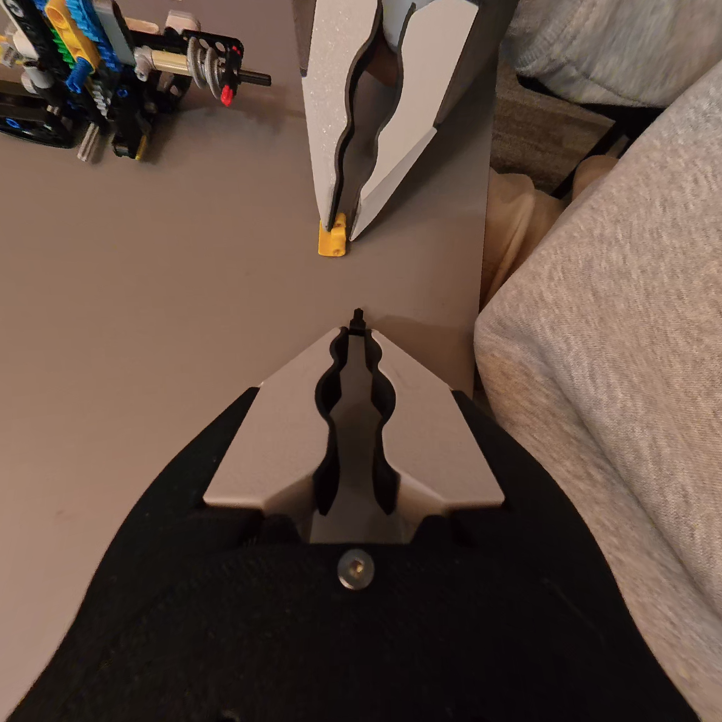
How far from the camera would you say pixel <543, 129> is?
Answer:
About 1.285 m from the camera.
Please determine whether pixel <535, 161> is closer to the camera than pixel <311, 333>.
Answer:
No.
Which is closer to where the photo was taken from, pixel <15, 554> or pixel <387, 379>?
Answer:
Pixel <387, 379> is the nearer one.
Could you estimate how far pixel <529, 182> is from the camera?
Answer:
Roughly 0.239 m from the viewpoint.
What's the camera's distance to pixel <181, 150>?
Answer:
Somewhere near 0.182 m.
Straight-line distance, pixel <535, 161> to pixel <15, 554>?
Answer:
approx 1.652 m
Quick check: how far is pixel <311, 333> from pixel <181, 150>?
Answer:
Roughly 0.139 m.
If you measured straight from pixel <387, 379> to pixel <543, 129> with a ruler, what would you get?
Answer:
I get 1.718 m.
